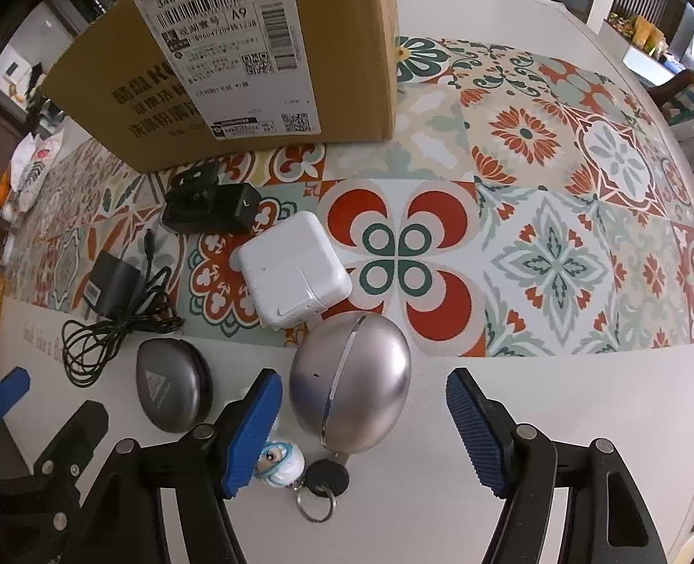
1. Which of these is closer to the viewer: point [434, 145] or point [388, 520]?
point [388, 520]
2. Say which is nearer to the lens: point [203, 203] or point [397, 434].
point [397, 434]
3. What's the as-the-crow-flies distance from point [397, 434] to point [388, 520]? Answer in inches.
2.0 inches
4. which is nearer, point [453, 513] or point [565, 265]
point [453, 513]
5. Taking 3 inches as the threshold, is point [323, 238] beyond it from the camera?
yes
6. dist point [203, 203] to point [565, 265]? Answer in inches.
8.3 inches
